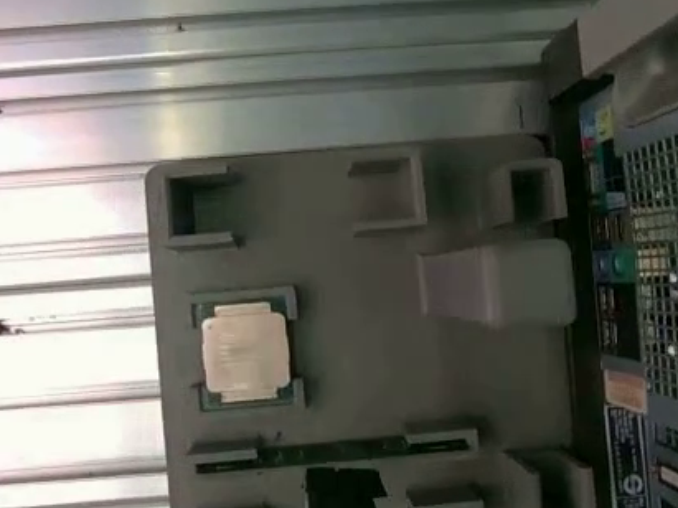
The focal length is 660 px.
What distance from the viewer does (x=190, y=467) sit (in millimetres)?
314

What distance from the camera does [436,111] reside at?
0.354 m

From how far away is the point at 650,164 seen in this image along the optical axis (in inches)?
11.38

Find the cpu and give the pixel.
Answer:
(249,350)

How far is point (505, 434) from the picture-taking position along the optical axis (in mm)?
350

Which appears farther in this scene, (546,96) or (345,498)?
(546,96)

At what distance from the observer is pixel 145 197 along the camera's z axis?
34.1cm

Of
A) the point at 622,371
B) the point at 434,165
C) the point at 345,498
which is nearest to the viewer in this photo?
the point at 345,498

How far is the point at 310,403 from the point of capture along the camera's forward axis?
13.39 inches

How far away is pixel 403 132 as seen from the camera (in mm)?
352

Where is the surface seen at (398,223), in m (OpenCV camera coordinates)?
(0.028, -0.014, 0.311)

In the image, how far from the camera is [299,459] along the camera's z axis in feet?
1.094

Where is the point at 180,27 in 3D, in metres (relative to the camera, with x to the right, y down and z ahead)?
(-0.085, -0.122, 0.345)

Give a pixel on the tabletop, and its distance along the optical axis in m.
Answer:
(268,7), 0.349 m

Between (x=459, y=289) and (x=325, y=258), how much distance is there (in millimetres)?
95

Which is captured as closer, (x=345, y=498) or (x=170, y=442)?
(x=345, y=498)

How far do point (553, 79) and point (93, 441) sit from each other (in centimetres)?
30.4

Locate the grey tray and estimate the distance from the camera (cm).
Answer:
(433, 388), 34.7 cm

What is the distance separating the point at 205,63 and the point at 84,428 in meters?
0.204

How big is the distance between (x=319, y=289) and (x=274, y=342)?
0.037 metres
